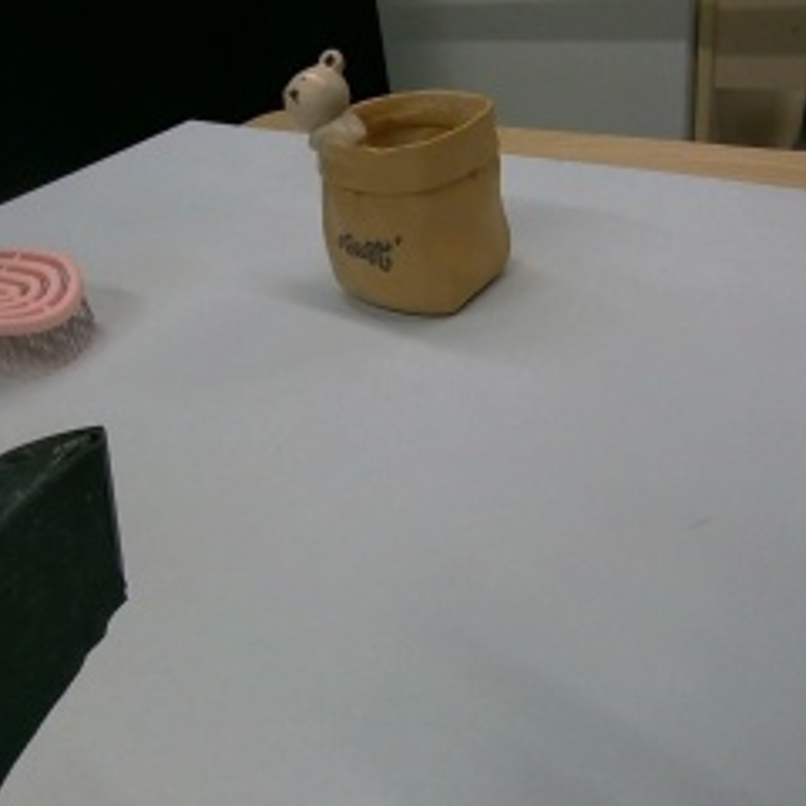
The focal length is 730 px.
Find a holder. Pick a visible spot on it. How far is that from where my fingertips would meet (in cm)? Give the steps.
Where the fingertips would meet: at (462, 444), depth ≈ 11.2 cm
Holder: at (418, 203), depth ≈ 28.8 cm
Forward = object depth - fingertip depth = 28.8 - 11.2 = 17.6 cm
Right of the fingertips ≈ -0.4 cm
Down from the fingertips ≈ -8.5 cm
Total distance = √(forward² + right² + down²) = √(17.6² + (-0.4)² + (-8.5)²) = 19.5 cm
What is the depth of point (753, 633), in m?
0.177
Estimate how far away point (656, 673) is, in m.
0.174
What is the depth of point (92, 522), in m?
0.085
